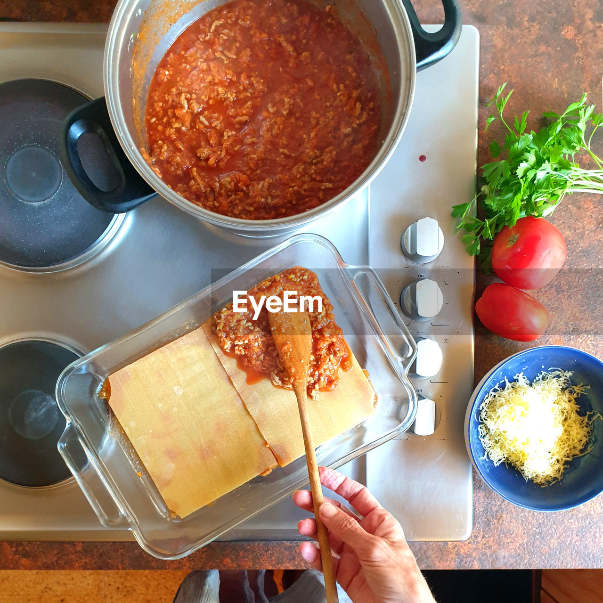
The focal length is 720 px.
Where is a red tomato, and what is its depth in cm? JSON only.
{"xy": [528, 253], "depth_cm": 68.8}
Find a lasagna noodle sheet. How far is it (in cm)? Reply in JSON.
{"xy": [189, 422], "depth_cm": 66.7}
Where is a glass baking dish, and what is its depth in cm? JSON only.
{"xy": [211, 521], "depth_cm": 67.7}
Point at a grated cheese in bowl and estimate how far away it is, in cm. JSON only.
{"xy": [536, 426], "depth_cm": 68.7}
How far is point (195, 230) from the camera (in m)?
0.70
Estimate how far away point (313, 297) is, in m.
0.68
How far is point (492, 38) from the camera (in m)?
0.73
